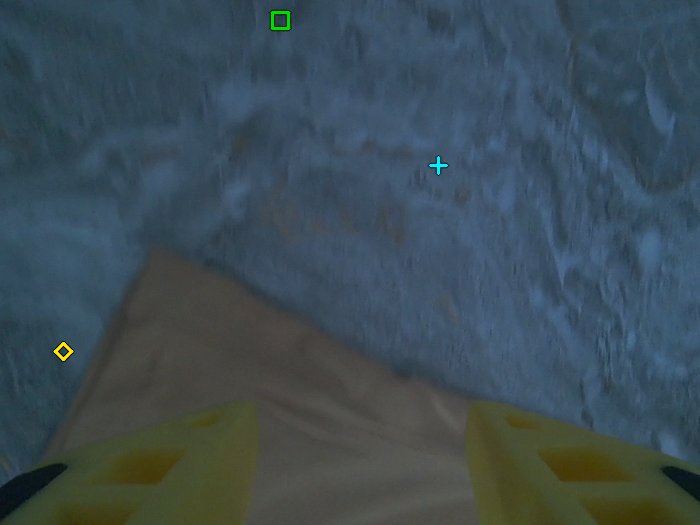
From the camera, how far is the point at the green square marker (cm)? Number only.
15.6
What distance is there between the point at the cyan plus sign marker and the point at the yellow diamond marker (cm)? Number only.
15.2
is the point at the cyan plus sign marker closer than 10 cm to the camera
nope
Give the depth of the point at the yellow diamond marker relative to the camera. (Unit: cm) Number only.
13.9
